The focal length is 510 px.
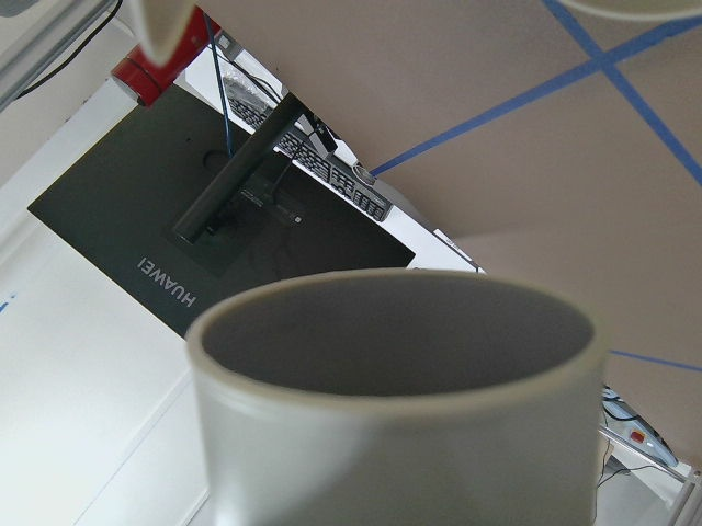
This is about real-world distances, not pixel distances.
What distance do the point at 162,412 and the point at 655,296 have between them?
2358mm

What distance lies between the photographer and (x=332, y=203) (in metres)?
0.81

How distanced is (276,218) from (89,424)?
2027 millimetres

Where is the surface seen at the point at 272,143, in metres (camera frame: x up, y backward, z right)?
(0.175, -0.747, -0.117)

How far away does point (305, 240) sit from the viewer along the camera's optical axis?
0.79 metres

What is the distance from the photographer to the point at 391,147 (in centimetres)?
61.8

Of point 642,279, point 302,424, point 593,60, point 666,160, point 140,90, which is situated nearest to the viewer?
point 302,424

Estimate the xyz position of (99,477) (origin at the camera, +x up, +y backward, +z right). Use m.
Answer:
(-0.987, -2.310, -1.155)

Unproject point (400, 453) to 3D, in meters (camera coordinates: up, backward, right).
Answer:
(-0.027, -0.073, 0.007)

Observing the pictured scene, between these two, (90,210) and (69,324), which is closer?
(90,210)

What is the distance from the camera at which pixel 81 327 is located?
2313mm

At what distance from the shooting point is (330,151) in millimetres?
856

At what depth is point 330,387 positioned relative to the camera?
0.480 feet

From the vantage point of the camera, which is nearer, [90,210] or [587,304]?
[587,304]

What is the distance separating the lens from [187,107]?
84.7 cm

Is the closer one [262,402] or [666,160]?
[262,402]

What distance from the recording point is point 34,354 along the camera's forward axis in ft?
7.35

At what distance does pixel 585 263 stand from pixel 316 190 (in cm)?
42.3

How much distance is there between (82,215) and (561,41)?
72.3cm

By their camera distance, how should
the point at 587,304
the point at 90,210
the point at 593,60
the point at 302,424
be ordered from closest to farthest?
the point at 302,424 < the point at 593,60 < the point at 587,304 < the point at 90,210

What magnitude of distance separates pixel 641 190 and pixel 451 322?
336mm

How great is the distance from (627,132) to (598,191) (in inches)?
3.27

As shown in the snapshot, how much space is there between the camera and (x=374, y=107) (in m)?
0.56
